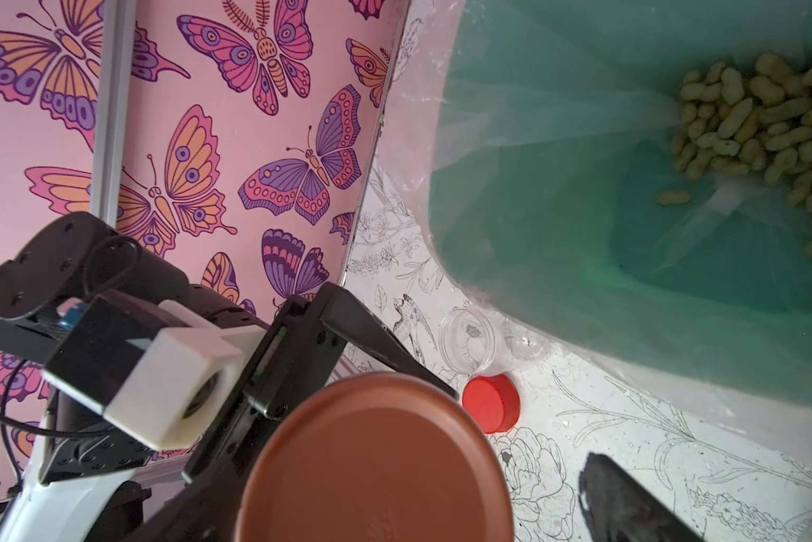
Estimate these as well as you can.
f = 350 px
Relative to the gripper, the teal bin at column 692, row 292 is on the right.
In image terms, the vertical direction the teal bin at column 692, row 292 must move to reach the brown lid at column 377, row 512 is down.
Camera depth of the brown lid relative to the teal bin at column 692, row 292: closer.
